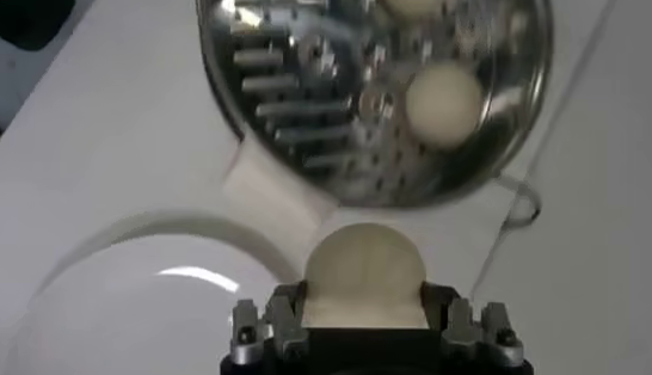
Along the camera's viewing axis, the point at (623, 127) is 64.2 cm out.
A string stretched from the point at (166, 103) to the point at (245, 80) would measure 17.2 cm.
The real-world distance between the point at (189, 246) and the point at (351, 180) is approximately 20.9 cm.
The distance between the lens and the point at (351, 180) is 36.2 cm.
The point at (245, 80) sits 33.8 cm from the camera.
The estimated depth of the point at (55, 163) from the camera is 43.5 cm.
